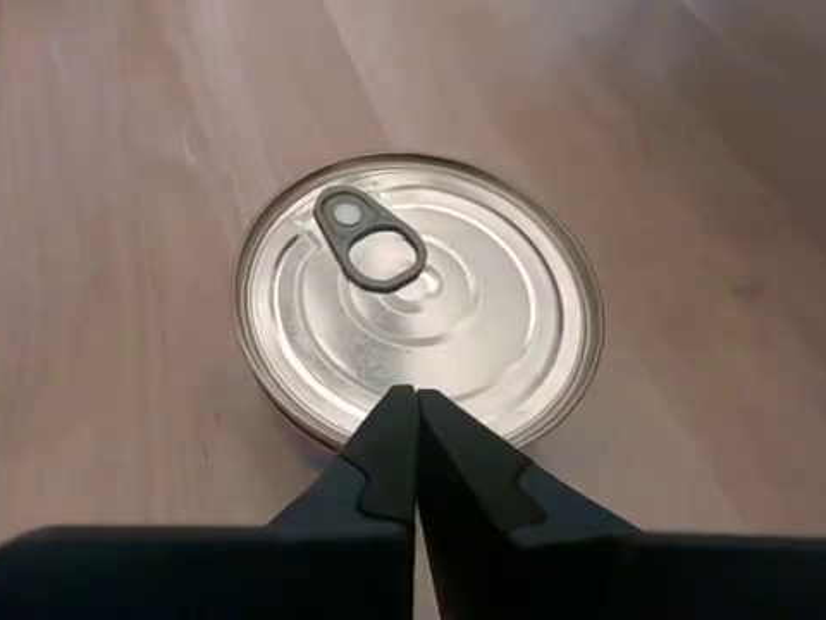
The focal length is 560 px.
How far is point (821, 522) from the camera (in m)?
0.15
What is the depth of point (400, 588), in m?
0.04
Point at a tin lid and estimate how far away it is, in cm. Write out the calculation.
Location: (480, 329)
Opposite edges: (236, 300), (599, 300)
Apparent size = 599 − 236 = 363 px
Actual size ≈ 8.4 cm
Distance = focal length × actual size / apparent size = 560 × 8.4 / 363 = 13.0 cm
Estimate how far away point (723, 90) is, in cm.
25.4
